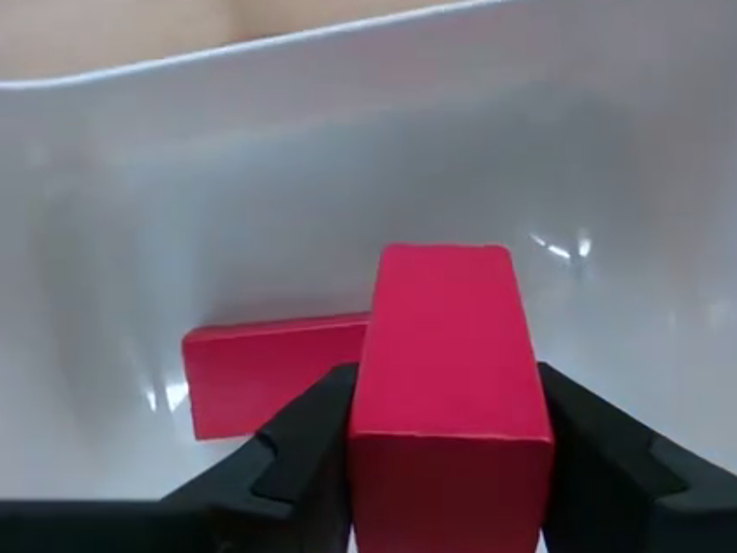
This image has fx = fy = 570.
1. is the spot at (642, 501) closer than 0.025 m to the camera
No.
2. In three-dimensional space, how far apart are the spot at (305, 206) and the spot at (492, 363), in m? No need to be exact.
0.09 m.
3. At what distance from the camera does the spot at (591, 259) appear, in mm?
172 mm.
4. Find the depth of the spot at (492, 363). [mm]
89 mm.
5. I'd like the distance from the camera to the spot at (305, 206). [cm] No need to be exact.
17 cm.
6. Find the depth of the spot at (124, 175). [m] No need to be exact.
0.17 m.
